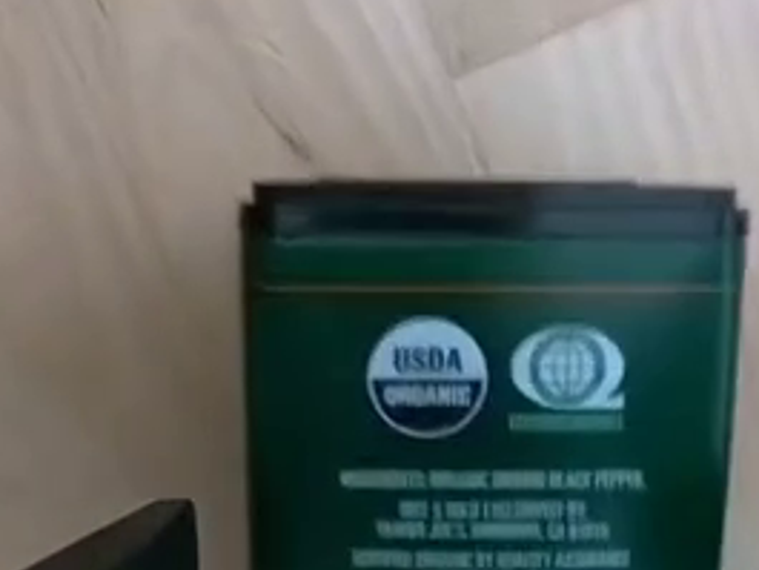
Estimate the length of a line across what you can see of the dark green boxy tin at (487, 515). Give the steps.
Physical size ~ 5.3 cm
Endpoints: (253, 515), (723, 515)
Size in pixels = 723 - 253 = 470 px
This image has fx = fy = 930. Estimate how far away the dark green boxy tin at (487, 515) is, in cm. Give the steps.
Depth = focal length * physical size / size in pixels = 930 * 5.3 / 470 = 10.5 cm
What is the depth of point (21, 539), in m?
0.139
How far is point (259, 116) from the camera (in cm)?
12.7
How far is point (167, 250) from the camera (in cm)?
13.0
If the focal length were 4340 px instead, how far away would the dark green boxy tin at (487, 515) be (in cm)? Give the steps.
Depth = focal length * physical size / size in pixels = 4340 * 5.3 / 470 = 48.9 cm
